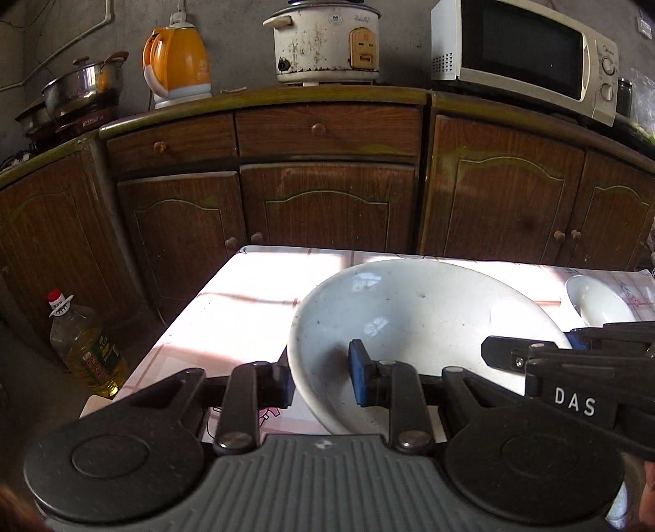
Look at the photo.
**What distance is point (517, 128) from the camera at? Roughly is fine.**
46 centimeters

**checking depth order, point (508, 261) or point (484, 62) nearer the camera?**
Point (484, 62)

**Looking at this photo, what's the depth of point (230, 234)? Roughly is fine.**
68 centimeters

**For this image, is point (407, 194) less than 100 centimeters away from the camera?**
Yes

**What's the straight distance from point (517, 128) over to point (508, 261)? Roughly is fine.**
31 centimeters

